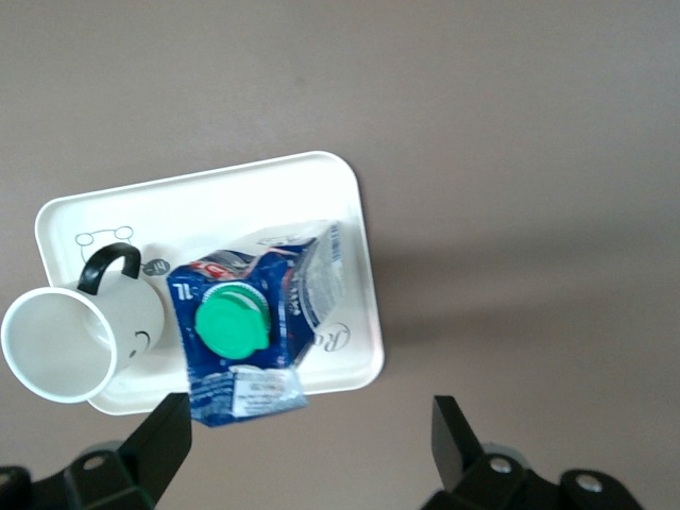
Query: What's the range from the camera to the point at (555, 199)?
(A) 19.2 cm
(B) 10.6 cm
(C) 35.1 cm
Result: (C) 35.1 cm
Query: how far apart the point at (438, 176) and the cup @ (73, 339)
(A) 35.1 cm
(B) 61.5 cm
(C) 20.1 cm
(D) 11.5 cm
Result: (A) 35.1 cm
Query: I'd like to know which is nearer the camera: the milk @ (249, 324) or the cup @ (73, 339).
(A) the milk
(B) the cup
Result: (A) the milk
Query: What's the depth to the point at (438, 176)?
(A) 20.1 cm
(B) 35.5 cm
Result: (B) 35.5 cm
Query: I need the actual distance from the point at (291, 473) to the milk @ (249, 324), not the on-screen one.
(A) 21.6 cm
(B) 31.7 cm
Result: (B) 31.7 cm
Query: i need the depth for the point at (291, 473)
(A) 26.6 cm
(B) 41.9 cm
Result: (B) 41.9 cm
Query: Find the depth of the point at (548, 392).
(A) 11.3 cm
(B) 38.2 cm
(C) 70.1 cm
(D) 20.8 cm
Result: (B) 38.2 cm
